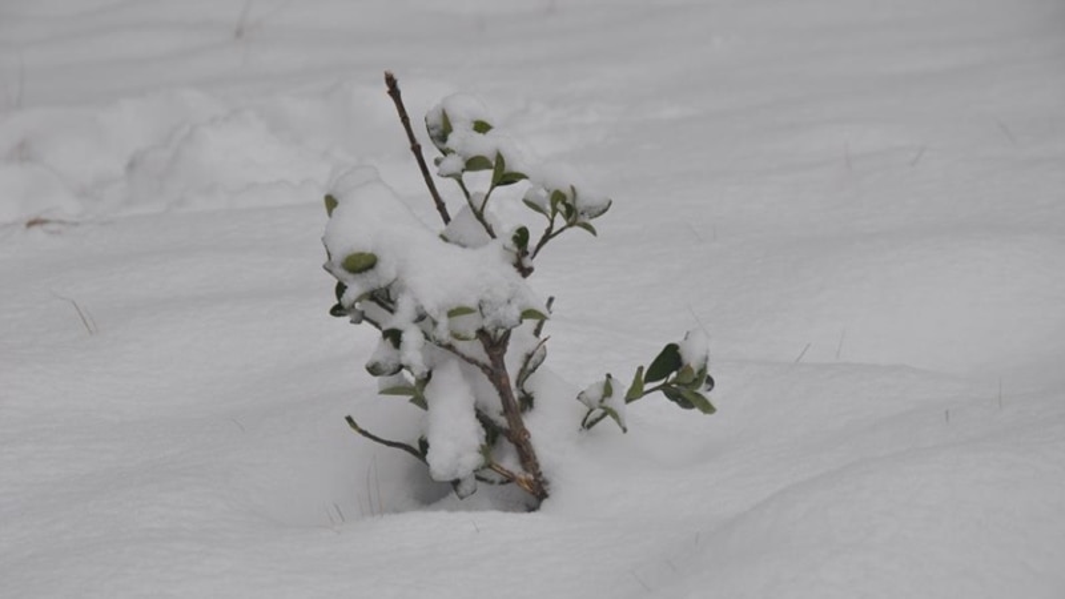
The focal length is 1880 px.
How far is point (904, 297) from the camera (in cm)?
168.8
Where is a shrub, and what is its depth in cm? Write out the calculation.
Pixel: (474, 301)
Opposite edges: (386, 73), (546, 497)
Size in pixels = sqrt((546 - 386)**2 + (497 - 73)**2) = 453 px
Actual size ~ 31.7 cm
Distance = focal length * actual size / size in pixels = 1880 * 31.7 / 453 = 131.6 cm
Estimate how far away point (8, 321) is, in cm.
174.3
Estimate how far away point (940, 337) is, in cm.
163.8
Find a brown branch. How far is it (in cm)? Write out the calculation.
Pixel: (514, 417)
Opposite edges: (483, 330), (538, 499)
Size in pixels = sqrt((538 - 483)**2 + (499 - 330)**2) = 178 px
Actual size ~ 12.7 cm
Distance = focal length * actual size / size in pixels = 1880 * 12.7 / 178 = 134.1 cm
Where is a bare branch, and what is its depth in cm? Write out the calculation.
Pixel: (416, 145)
Opposite edges: (385, 71), (446, 224)
Size in pixels = sqrt((446 - 385)**2 + (224 - 71)**2) = 165 px
Actual size ~ 11.3 cm
Distance = focal length * actual size / size in pixels = 1880 * 11.3 / 165 = 128.8 cm
